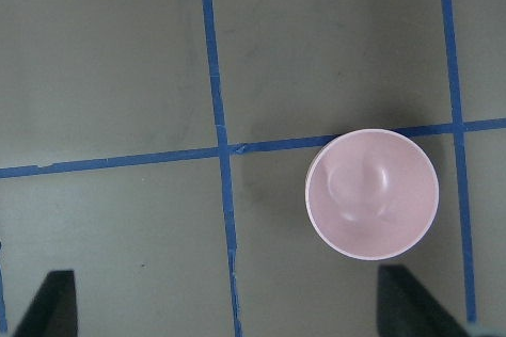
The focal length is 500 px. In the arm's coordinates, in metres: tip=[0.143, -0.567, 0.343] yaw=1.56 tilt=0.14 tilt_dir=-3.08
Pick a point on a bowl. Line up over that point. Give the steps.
Bowl: pixel (370, 193)
Where the gripper would land: (206, 169)
Offset right in the image ≈ 0.163 m
Offset up in the image ≈ -0.027 m
Image right, in the arm's axes = (cos(yaw), sin(yaw)) = (cos(1.56), sin(1.56)) = (0.011, 1.000)
Image up, in the arm's axes = (-sin(yaw), cos(yaw)) = (-1.000, 0.011)
Move = offset right × image right + offset up × image up = 0.163 × (0.011, 1.000) + (-0.027) × (-1.000, 0.011) = (0.029, 0.163) m
Target = tip + move = (0.143, -0.567) + (0.029, 0.163) = (0.172, -0.404) m
Distance to move = √(0.029² + 0.163²) = 0.166 m
Lined up to begin with (within 0.02 m)? 0.166 ≥ 0.02, so no
